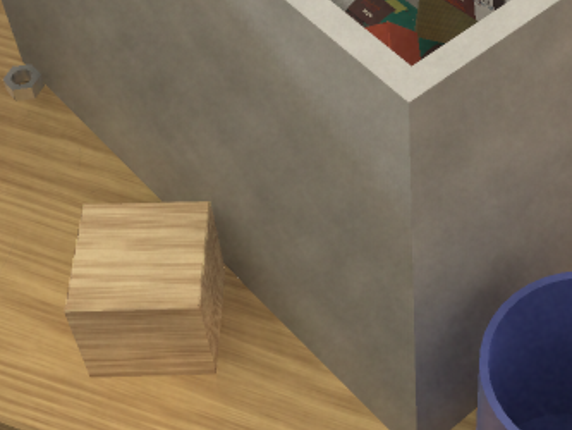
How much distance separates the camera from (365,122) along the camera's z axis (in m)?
0.41

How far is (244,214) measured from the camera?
1.817 ft

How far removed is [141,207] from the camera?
57.5 centimetres

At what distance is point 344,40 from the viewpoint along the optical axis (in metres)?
0.39

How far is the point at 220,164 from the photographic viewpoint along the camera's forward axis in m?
0.54

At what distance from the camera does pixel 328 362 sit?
57.5cm

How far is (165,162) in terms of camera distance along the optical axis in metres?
0.60

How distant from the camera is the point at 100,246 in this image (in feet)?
1.85
